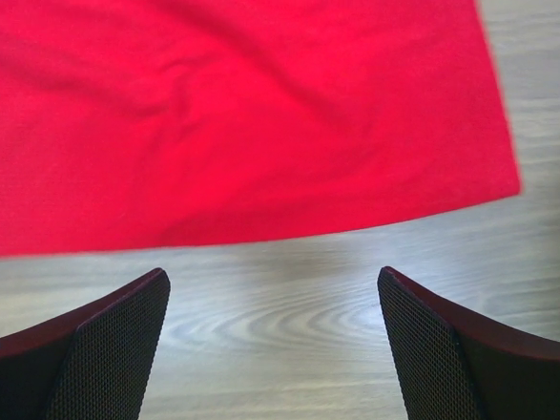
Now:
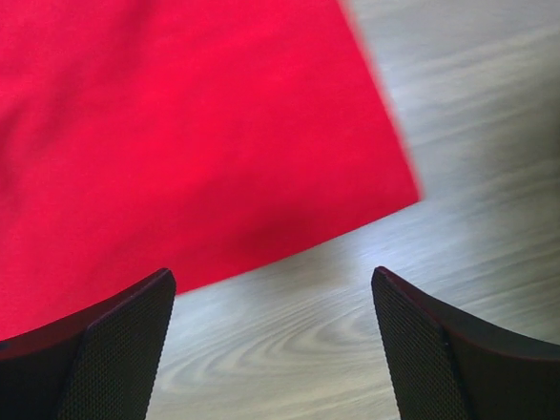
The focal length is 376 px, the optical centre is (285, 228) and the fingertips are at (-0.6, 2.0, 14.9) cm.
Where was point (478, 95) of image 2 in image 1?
out of view
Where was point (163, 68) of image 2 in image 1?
[324, 51]
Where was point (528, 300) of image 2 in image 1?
out of view
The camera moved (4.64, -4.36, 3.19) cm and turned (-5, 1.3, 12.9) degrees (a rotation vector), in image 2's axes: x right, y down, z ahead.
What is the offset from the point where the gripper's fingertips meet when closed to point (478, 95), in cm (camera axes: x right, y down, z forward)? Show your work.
In image 1: out of view, so can't triangulate
Depth by eye ≈ 19.1 cm
Right of the camera = (x - centre x) × depth / focal length = (478 - 285) × 19.1 / 376 = 9.8 cm
Down from the camera = (y - centre y) × depth / focal length = (95 - 228) × 19.1 / 376 = -6.8 cm
From the fingertips = (right, down, depth) - fingertips = (9.8, -6.8, 19.1) - (-0.6, 2.0, 14.9) = (10.4, -8.8, 4.2) cm
Between the fingers? no
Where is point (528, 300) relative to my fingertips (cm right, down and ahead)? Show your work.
In image 1: out of view, so can't triangulate
Depth by eye ≈ 21.0 cm
Right of the camera ≈ 13.8 cm
Down from the camera ≈ 4.1 cm
From the fingertips = (right, down, depth) - fingertips = (13.8, 4.1, 21.0) - (-0.6, 2.0, 14.9) = (14.4, 2.1, 6.1) cm
Between the fingers? no
